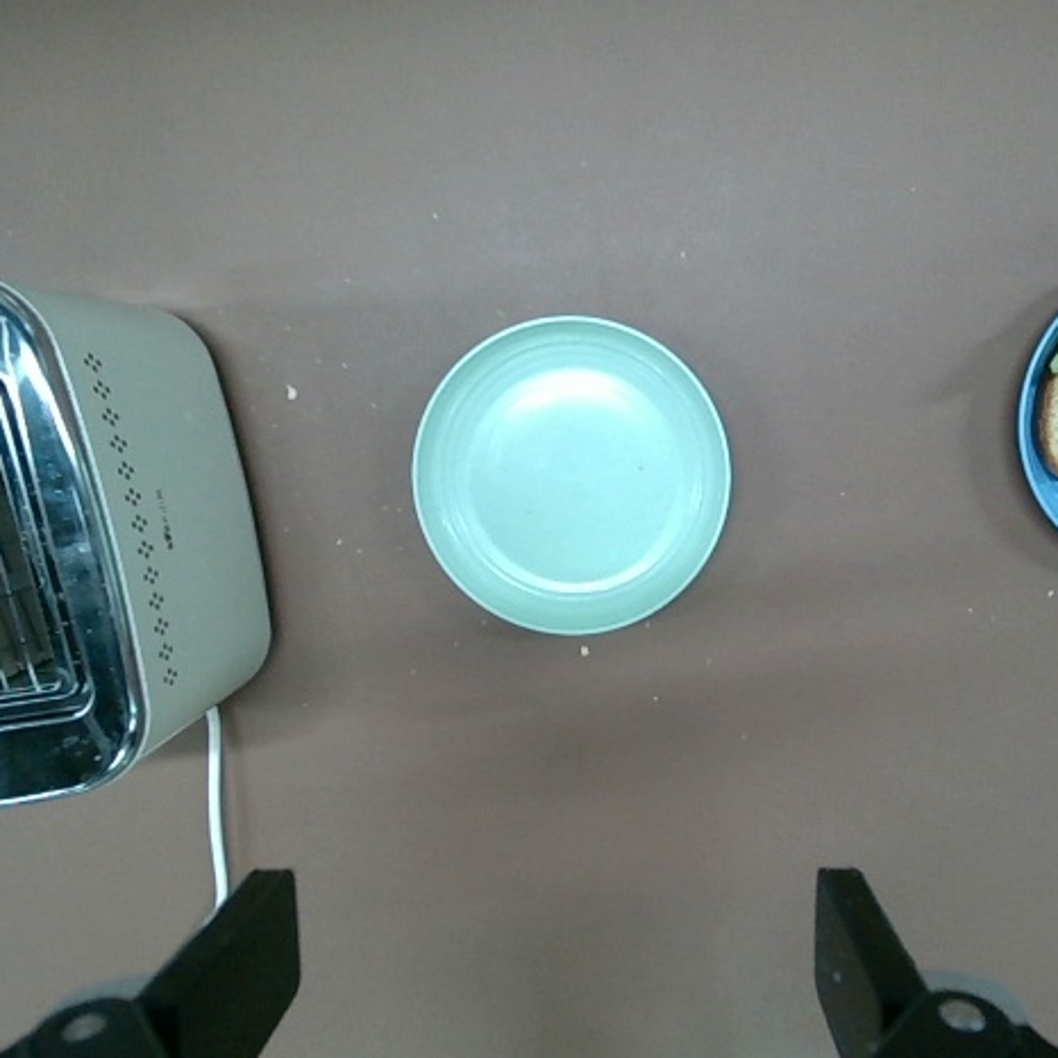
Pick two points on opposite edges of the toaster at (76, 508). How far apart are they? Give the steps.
Physical size ~ 24.3 cm
Edges: (76, 294), (76, 791)
Size in pixels = 791 - 294 = 497 px
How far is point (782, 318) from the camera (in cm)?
55.2
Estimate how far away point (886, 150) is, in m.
0.534
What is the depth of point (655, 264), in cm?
54.7
